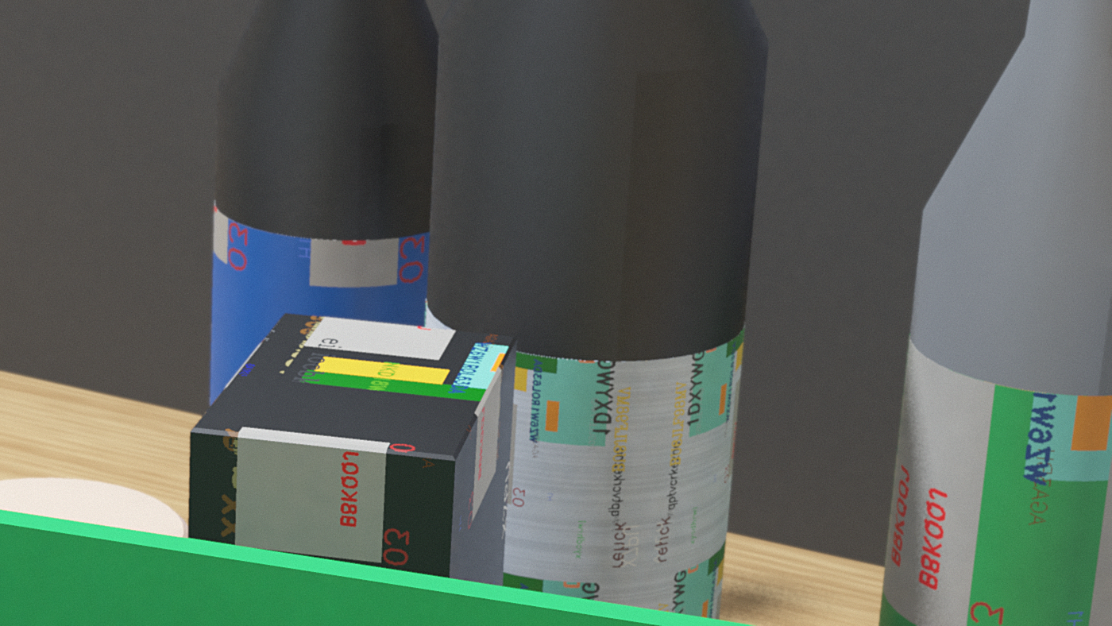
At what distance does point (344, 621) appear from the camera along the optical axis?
1.701 feet

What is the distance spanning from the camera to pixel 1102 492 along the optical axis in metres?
0.715

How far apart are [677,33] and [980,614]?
18.4cm

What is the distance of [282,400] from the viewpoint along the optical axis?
1.987ft

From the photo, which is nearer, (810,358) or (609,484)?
(609,484)

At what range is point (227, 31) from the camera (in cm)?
102.2

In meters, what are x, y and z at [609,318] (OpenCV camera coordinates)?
(0.014, 0.002, 0.689)

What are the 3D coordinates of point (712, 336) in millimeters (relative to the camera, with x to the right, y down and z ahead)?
(41, 6, 706)

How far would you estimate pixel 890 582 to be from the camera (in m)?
0.755

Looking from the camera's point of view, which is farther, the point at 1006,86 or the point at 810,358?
the point at 810,358

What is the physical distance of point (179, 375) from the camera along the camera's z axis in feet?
3.521

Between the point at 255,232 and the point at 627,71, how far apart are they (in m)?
0.178

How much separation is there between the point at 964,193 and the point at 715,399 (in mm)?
87

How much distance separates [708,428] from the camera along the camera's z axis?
715 mm

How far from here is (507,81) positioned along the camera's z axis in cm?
67.7

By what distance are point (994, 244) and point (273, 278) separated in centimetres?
22.7

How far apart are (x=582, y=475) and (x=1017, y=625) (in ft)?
0.421

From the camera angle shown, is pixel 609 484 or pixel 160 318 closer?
pixel 609 484

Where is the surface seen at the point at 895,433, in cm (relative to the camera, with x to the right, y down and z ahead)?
(12.2, 4.3, 95.3)

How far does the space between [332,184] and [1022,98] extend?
21.0 centimetres

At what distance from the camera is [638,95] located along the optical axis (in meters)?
0.671

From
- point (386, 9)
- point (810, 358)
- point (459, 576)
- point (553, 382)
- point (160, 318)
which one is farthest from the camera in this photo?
point (160, 318)

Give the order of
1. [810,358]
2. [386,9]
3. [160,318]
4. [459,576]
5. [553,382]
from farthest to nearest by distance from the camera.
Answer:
[160,318], [810,358], [386,9], [553,382], [459,576]
